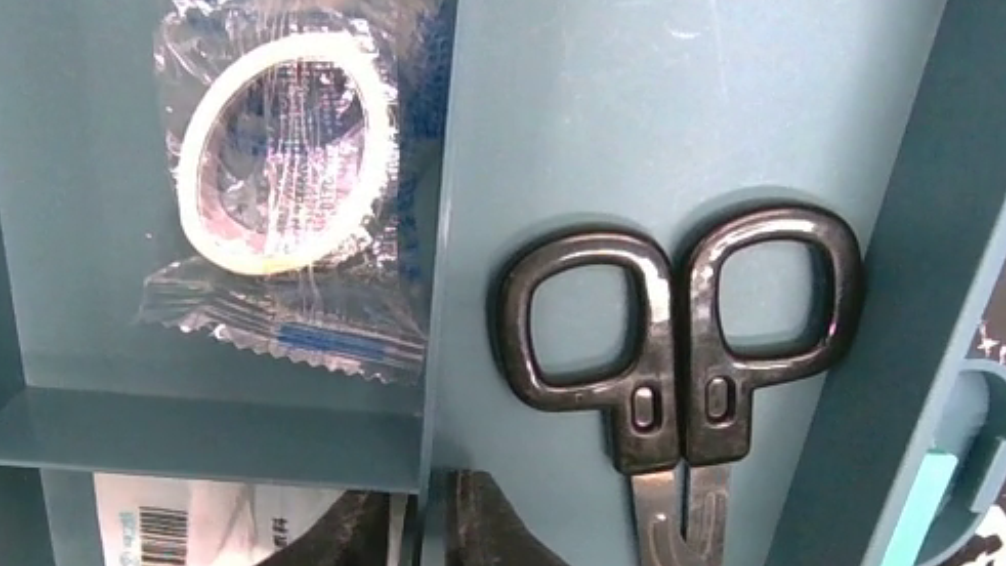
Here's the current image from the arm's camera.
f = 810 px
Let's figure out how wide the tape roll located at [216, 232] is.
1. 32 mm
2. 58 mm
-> 1
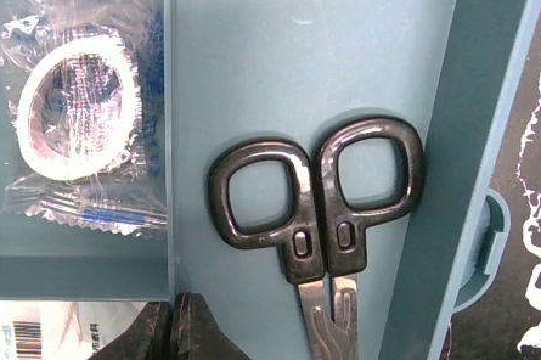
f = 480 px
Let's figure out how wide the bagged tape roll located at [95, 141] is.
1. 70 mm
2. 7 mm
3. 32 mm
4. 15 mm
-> 3
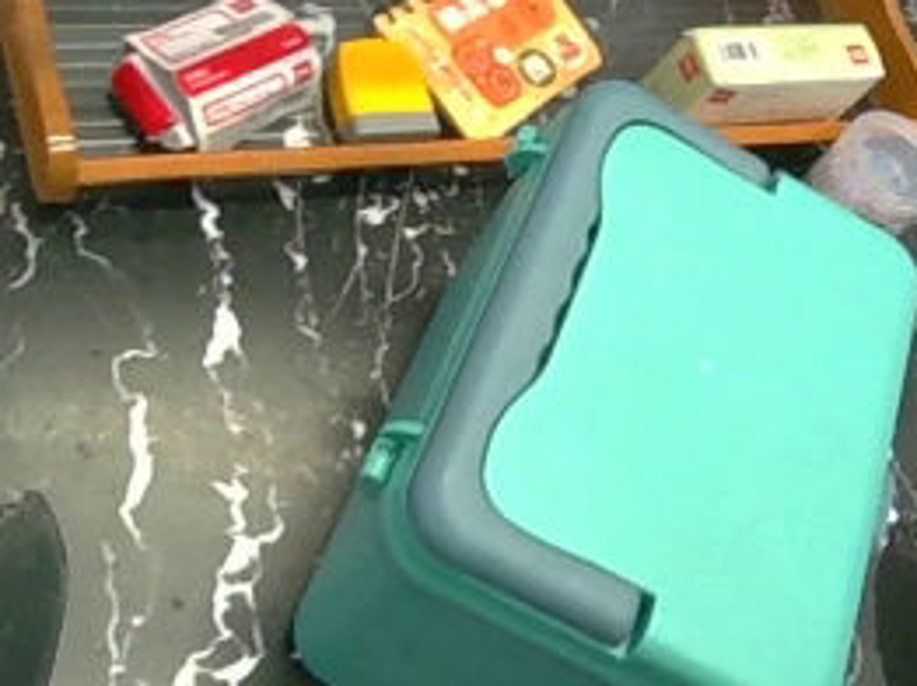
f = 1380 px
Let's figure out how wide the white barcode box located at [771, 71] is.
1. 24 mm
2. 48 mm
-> 2
